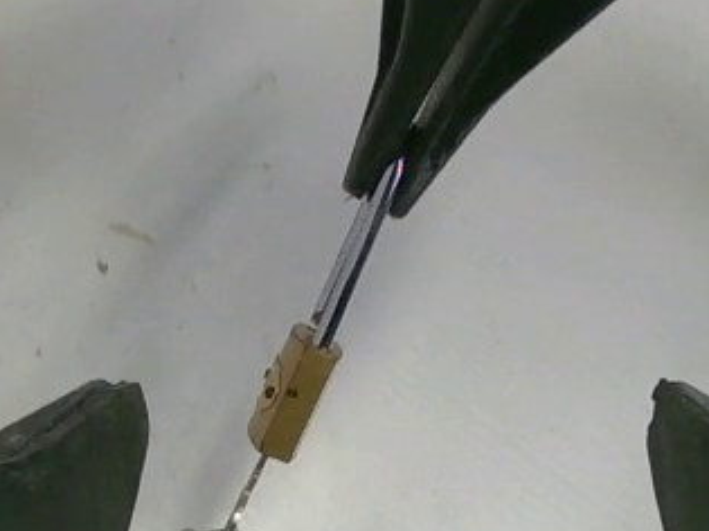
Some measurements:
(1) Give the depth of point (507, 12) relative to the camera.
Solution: 15.9 cm.
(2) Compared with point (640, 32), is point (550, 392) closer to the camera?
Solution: Yes.
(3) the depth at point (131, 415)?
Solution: 14.5 cm.
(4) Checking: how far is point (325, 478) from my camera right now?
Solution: 28.5 cm.
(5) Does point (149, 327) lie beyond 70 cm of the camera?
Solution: No.
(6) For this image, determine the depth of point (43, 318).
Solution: 28.0 cm.
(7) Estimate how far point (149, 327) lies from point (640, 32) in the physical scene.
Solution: 28.9 cm.
